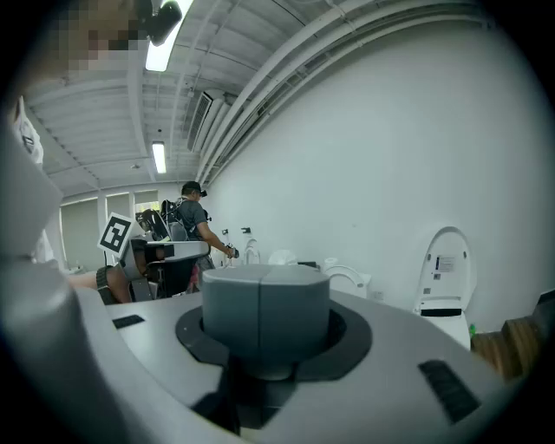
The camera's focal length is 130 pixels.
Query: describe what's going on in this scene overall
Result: it's a wide fisheye view of a bright room with white walls, exposed pipes and strip lights on the ceiling. a person in a dark cap is standing by the wall wearing some gear on their back, and there's a white toilet with its lid up on the right. a grey piece of equipment fills the foreground.
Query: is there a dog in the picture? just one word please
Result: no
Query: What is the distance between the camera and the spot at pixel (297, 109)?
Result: 1.22m
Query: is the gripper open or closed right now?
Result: can't tell, no gripper jaws are clearly visible here.
